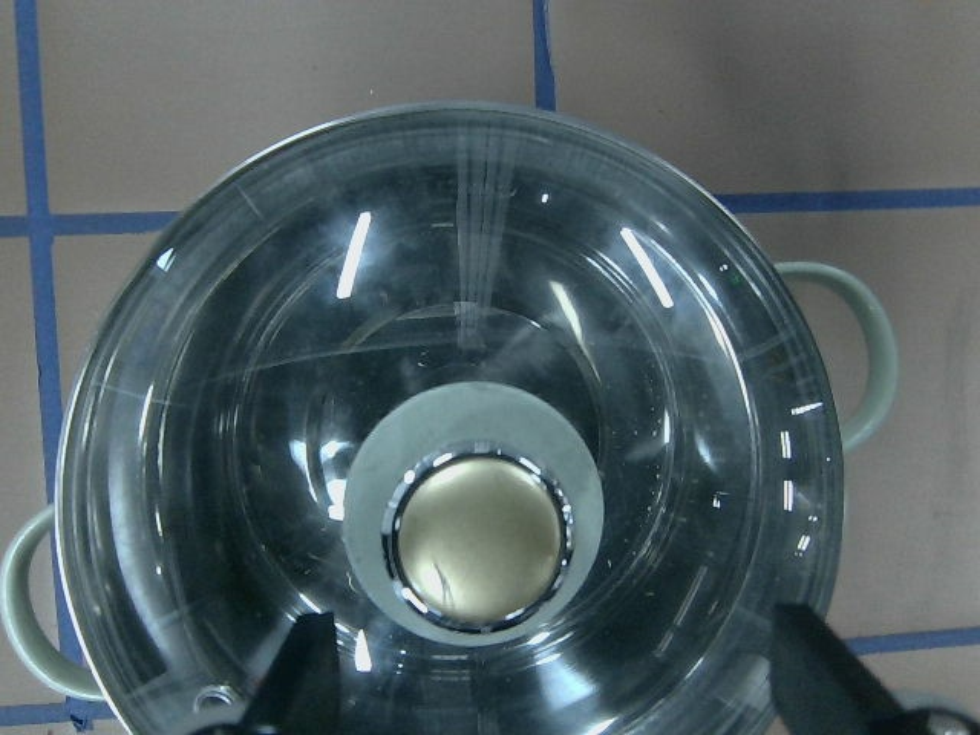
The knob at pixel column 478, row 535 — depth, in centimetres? 16.0 cm
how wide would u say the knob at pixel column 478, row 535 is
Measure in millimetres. 38 mm
